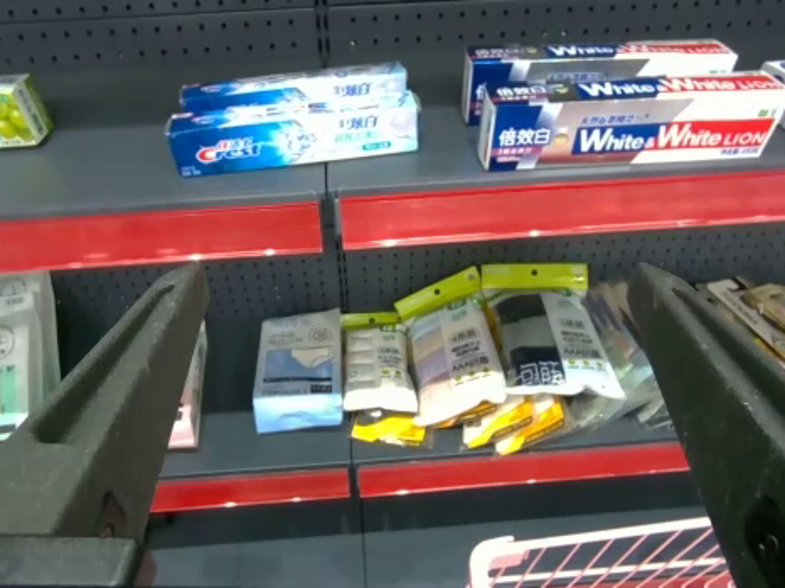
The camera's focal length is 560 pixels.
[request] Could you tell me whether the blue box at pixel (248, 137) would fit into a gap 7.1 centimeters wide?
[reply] Yep
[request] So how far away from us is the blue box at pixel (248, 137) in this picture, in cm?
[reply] Depth: 43.6 centimeters.
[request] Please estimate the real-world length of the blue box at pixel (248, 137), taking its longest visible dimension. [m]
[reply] Around 0.194 meters long.
